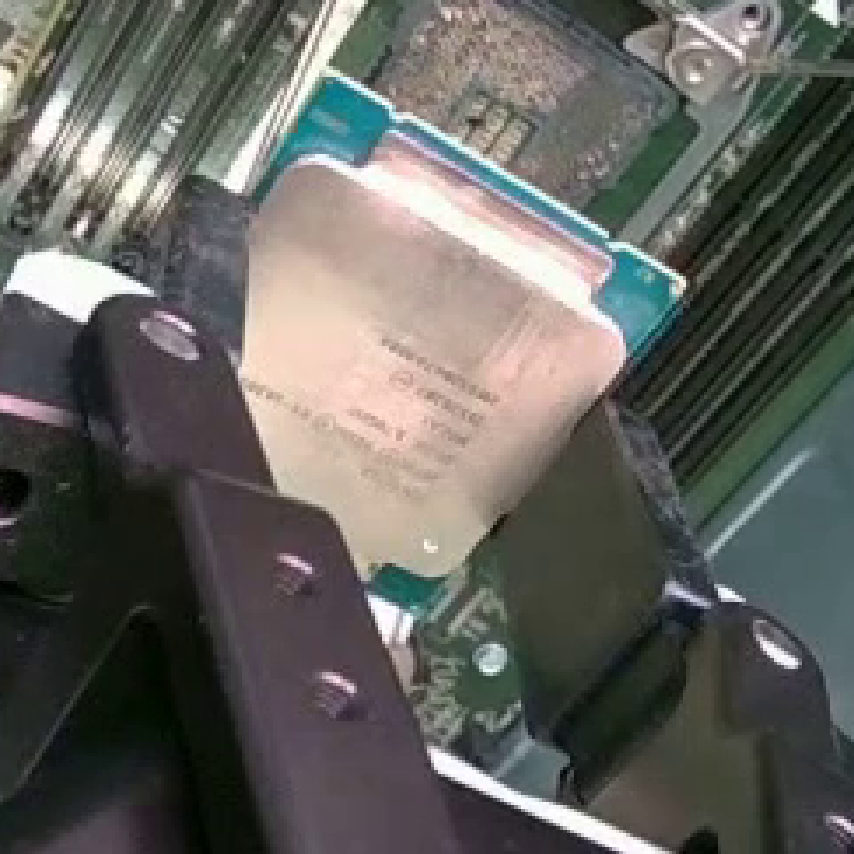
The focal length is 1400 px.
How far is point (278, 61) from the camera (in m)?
0.26
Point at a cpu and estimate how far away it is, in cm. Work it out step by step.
Location: (421, 348)
Edge pixels: (245, 248), (559, 447)
Size in the image = sqrt((559 - 245)^2 + (447 - 248)^2) = 372 px
True size: about 4.1 cm
Depth = focal length * true size / size in the image = 1400 * 4.1 / 372 = 15.4 cm
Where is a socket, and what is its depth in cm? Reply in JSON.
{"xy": [526, 29], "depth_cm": 25.3}
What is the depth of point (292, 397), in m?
0.15
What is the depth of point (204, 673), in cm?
7.7
